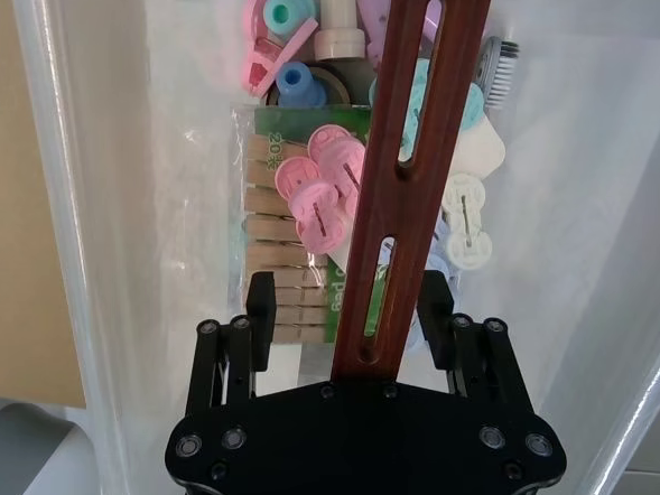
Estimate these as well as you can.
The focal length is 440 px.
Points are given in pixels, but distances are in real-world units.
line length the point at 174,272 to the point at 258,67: 143 mm
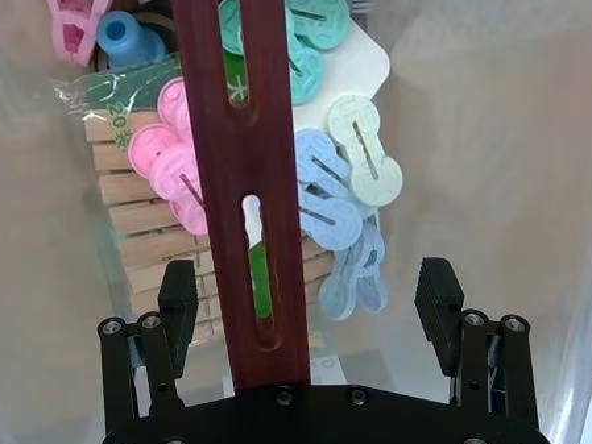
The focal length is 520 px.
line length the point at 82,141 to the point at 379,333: 197 mm
